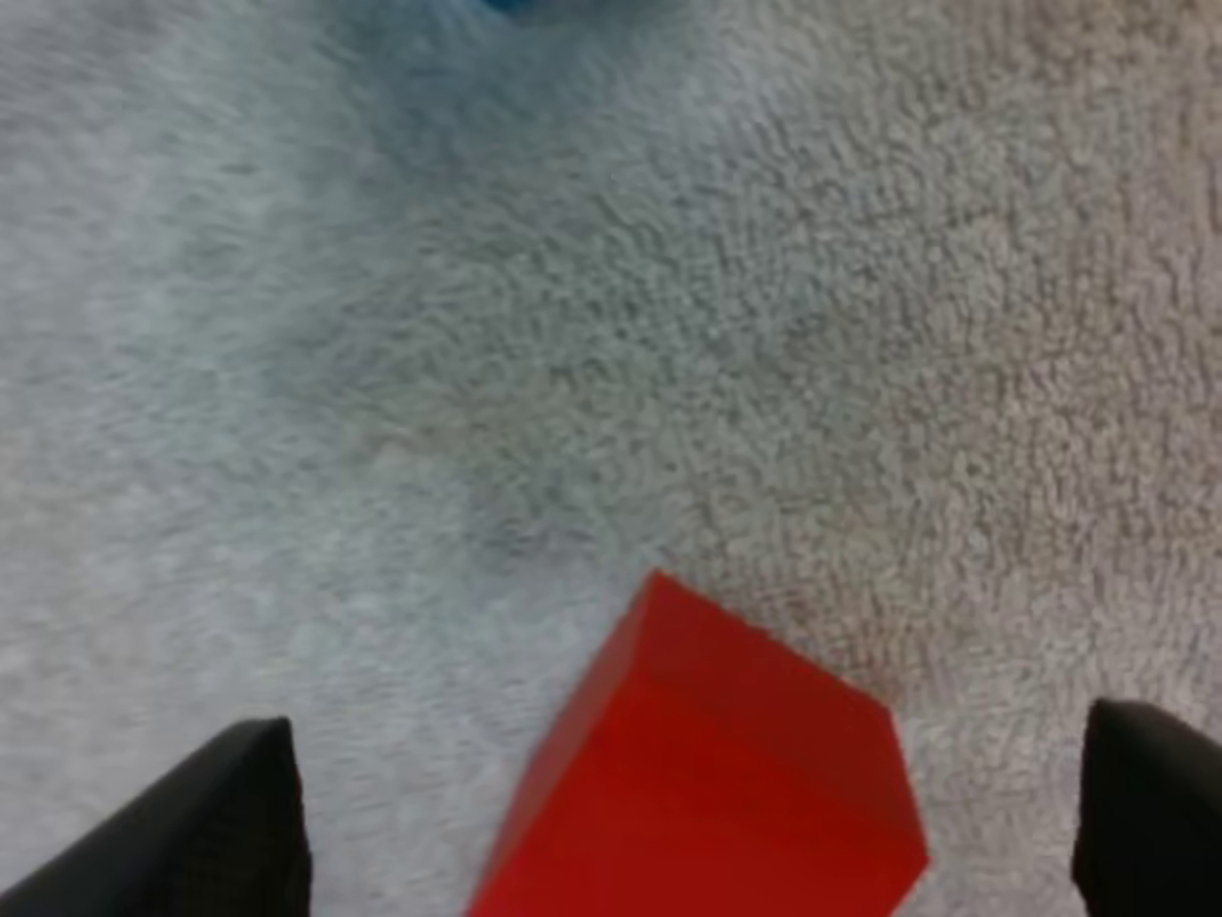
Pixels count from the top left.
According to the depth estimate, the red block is 0.13 m from the camera.
